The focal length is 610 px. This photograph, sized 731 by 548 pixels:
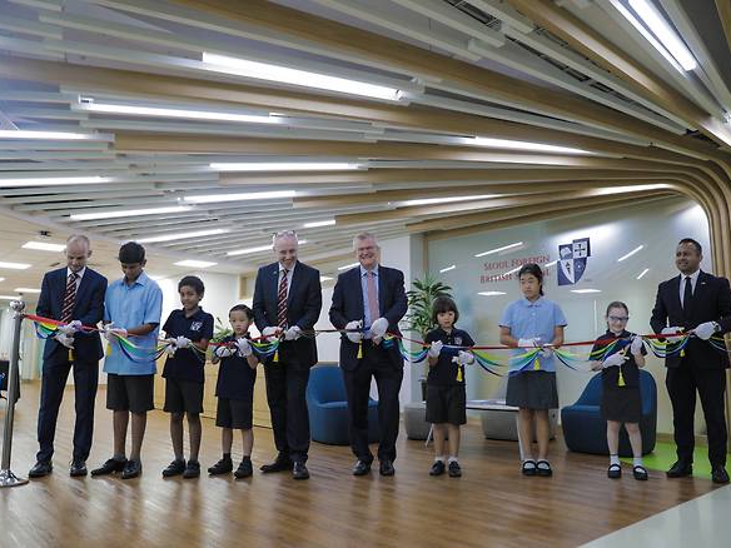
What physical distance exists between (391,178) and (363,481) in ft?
12.1

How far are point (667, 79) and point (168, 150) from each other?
168 inches

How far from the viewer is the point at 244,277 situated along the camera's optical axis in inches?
574

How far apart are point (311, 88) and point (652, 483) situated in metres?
3.66

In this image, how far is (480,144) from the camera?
19.0 ft

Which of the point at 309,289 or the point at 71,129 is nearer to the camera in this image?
the point at 309,289

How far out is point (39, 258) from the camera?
470 inches

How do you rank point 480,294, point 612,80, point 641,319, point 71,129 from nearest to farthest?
point 612,80 → point 71,129 → point 641,319 → point 480,294

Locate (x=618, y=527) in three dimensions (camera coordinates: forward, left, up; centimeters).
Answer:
(298, -124, -124)

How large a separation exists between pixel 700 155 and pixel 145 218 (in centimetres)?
713

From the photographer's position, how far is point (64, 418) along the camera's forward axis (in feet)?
28.7

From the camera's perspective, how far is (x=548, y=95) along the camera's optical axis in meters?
4.82

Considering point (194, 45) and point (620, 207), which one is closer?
point (194, 45)

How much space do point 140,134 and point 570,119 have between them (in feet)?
12.5

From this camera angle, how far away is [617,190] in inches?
277

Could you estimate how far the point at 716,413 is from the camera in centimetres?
417

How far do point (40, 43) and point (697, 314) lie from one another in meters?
4.67

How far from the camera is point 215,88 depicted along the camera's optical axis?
14.7ft

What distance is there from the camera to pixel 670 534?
112 inches

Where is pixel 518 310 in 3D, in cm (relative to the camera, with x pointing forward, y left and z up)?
(454, -114, -28)

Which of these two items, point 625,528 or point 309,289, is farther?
point 309,289

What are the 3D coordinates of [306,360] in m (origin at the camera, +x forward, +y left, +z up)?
(4.11, 0.40, -0.59)

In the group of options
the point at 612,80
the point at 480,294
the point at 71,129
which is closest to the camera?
the point at 612,80
